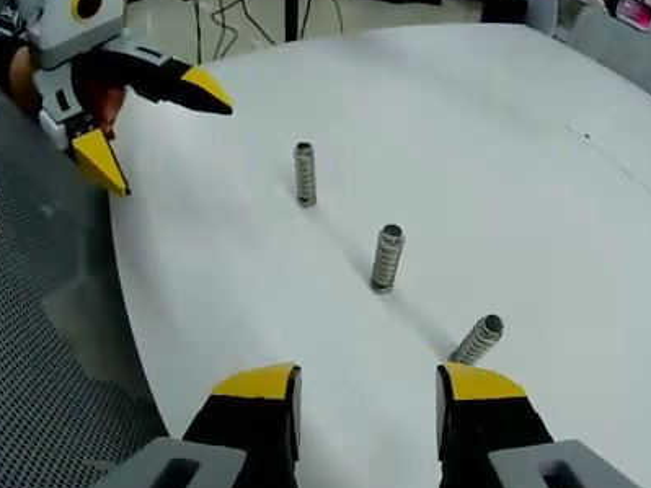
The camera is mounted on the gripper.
* **the spot at [97, 431] camera range:** 0.170 meters
* **the spot at [583, 239] camera depth:** 0.264 meters
* **depth of the spot at [407, 61]:** 0.527 meters
* **the spot at [637, 131] depth:** 0.425 meters
